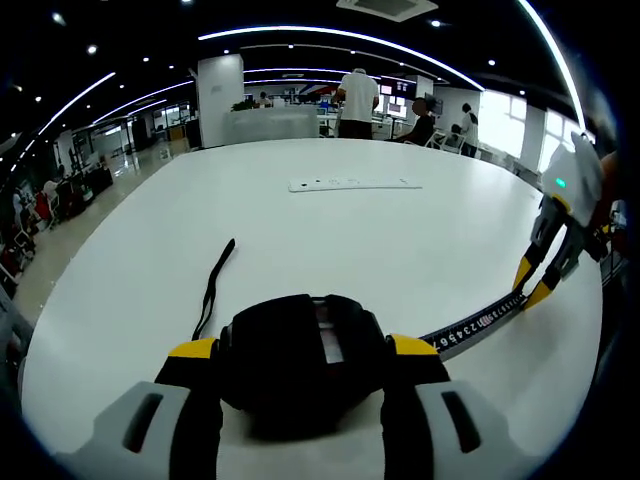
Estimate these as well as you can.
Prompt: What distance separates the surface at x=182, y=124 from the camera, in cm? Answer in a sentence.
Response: In this image, the depth of the surface at x=182, y=124 is roughly 426.3 centimeters.

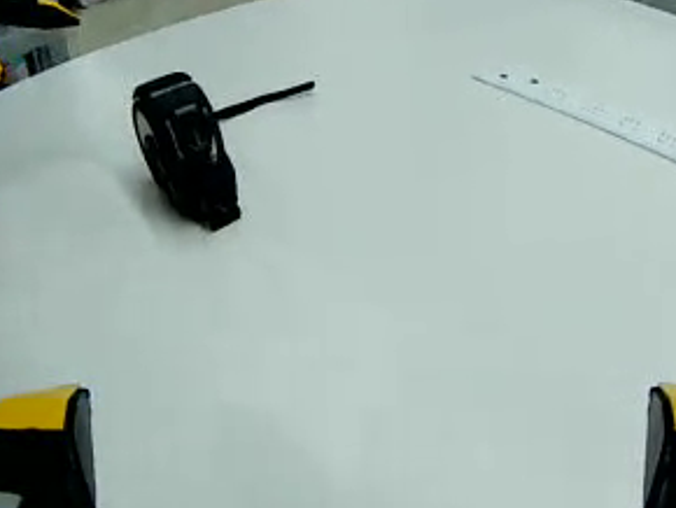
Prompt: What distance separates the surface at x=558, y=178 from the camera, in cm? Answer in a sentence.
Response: In this image, the depth of the surface at x=558, y=178 is roughly 35.5 centimeters.

